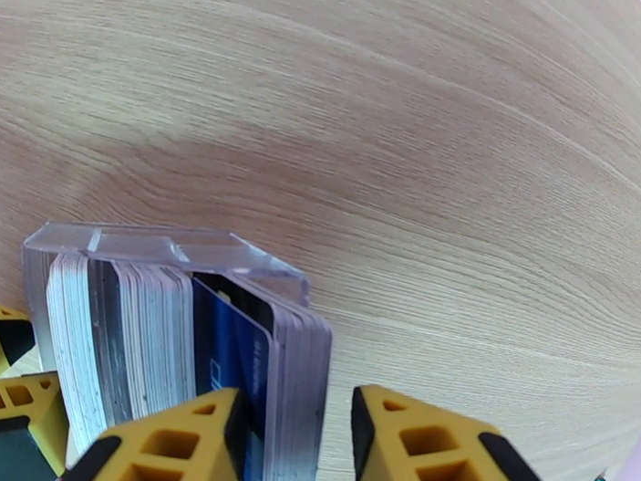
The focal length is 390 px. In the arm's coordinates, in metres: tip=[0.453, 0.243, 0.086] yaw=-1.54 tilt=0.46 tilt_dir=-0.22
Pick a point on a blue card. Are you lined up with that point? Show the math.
Blue card: pixel (232, 355)
Going straight down, the gripper lands at: (304, 404)
Offset right in the picture: about -0.018 m
Offset up in the picture: about 0.013 m
Picture right, in the arm's axes = (cos(yaw), sin(yaw)) = (cos(-1.54), sin(-1.54)) = (0.031, -1.000)
Picture up, in the arm's axes = (-sin(yaw), cos(yaw)) = (1.000, 0.031)
Move = offset right * picture right + offset up * picture up = -0.018 * (0.031, -1.000) + 0.013 * (1.000, 0.031) = (0.012, 0.018) m
Target = tip + move = (0.453, 0.243) + (0.012, 0.018) = (0.465, 0.261) m
Distance to move = sqrt(0.012^2 + 0.018^2) = 0.022 m
Lined up (within 0.02 m)? 0.022 >= 0.02, so no
